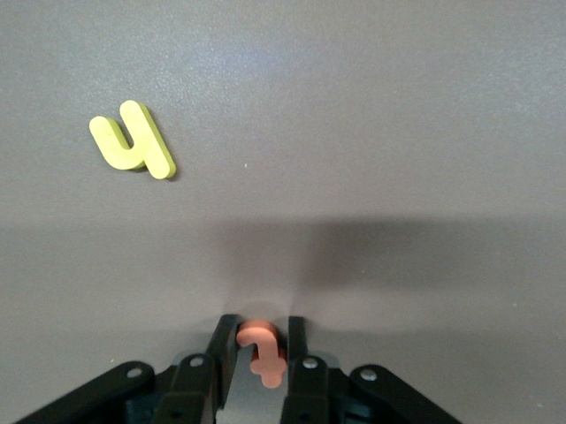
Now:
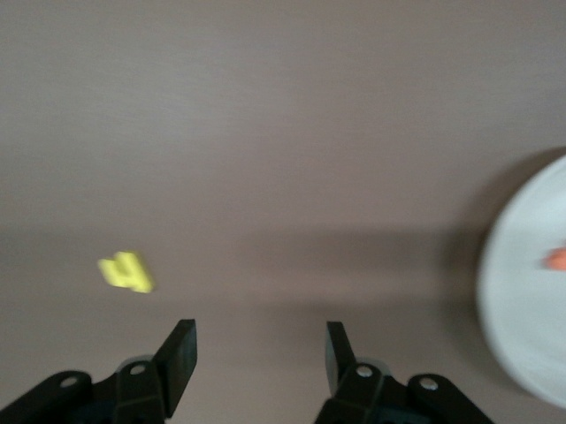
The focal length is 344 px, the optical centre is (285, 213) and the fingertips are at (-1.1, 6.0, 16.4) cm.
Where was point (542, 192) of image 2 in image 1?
out of view
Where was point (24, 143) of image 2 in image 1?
out of view
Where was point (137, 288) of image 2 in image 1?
[157, 171]
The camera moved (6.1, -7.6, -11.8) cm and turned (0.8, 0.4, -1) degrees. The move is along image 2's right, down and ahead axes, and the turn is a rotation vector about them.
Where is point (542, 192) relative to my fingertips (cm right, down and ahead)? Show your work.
In image 1: out of view, so can't triangulate
Depth ≈ 24.2 cm
Right of the camera ≈ 18.4 cm
Down from the camera ≈ -1.5 cm
Offset = (right, down, depth) - fingertips = (18.4, -1.5, 24.2) - (-1.1, 6.0, 16.4) = (19.5, -7.5, 7.8) cm
Between the fingers? no
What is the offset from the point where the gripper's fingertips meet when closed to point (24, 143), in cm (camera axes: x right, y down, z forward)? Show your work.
In image 1: out of view, so can't triangulate
Depth ≈ 25.4 cm
Right of the camera ≈ -19.6 cm
Down from the camera ≈ -5.3 cm
Offset = (right, down, depth) - fingertips = (-19.6, -5.3, 25.4) - (-1.1, 6.0, 16.4) = (-18.5, -11.3, 9.0) cm
Between the fingers? no
